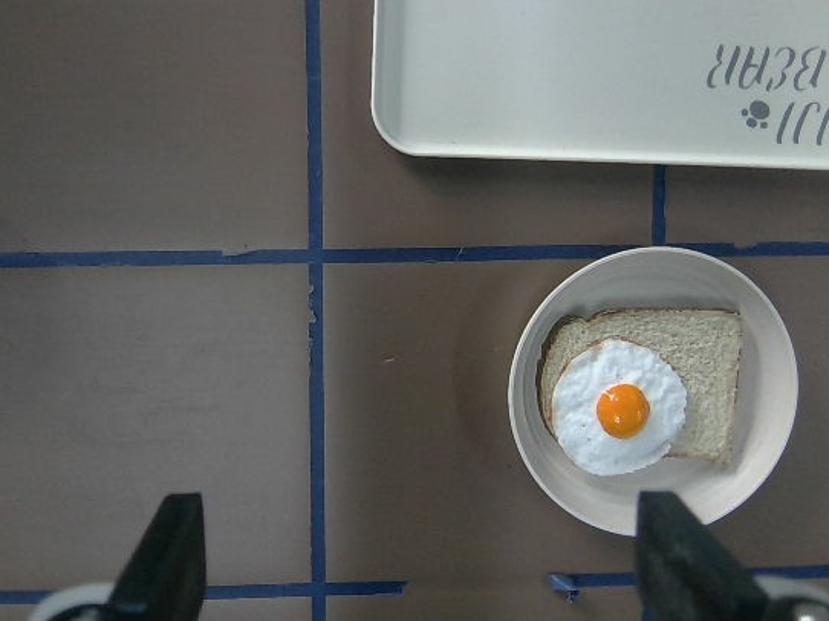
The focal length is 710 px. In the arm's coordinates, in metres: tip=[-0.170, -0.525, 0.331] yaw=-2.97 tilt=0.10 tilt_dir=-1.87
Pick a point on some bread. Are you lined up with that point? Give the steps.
Bread: pixel (699, 341)
Spot straight below the gripper: (359, 328)
Gap right in the picture: about 0.233 m
Gap up in the picture: about -0.013 m
Picture right, in the arm's axes = (cos(yaw), sin(yaw)) = (cos(-2.97), sin(-2.97)) = (-0.985, -0.171)
Picture up, in the arm's axes = (-sin(yaw), cos(yaw)) = (0.171, -0.985)
Move = gap right * picture right + gap up * picture up = 0.233 * (-0.985, -0.171) + (-0.013) * (0.171, -0.985) = (-0.232, -0.027) m
New position = tip + move = (-0.170, -0.525) + (-0.232, -0.027) = (-0.402, -0.552) m
Distance to move = sqrt((-0.232)^2 + (-0.027)^2) = 0.234 m
Lined up (within 0.02 m)? 0.234 >= 0.02, so no
